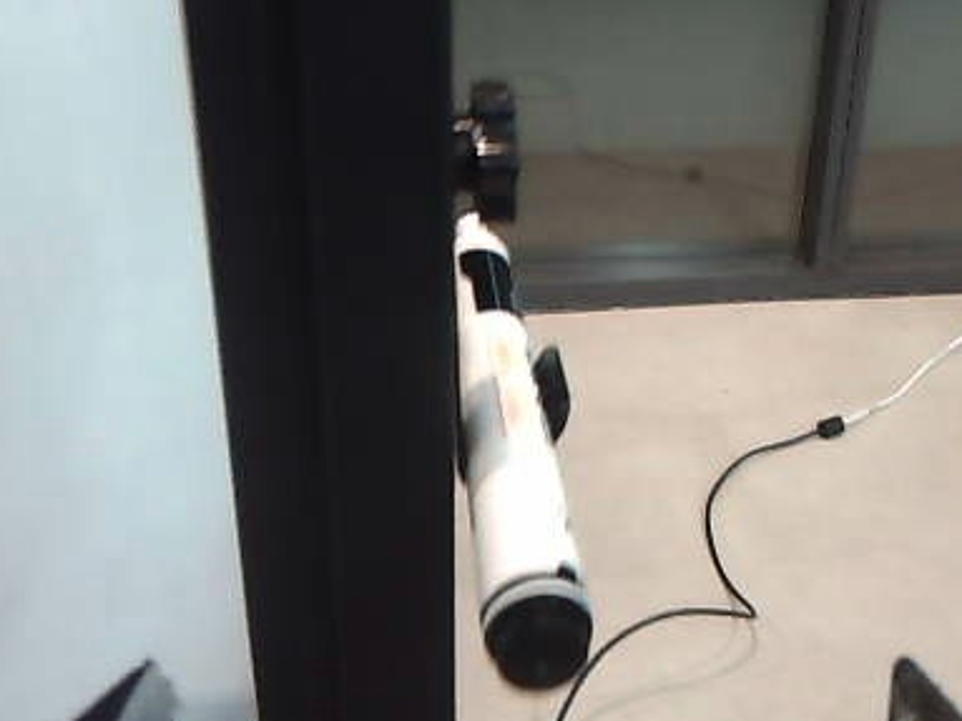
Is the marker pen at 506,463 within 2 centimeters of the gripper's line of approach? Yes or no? No.
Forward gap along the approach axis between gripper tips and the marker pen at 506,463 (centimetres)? 7.5 centimeters.
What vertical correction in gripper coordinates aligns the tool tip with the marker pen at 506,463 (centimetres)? 4.6 centimeters down.
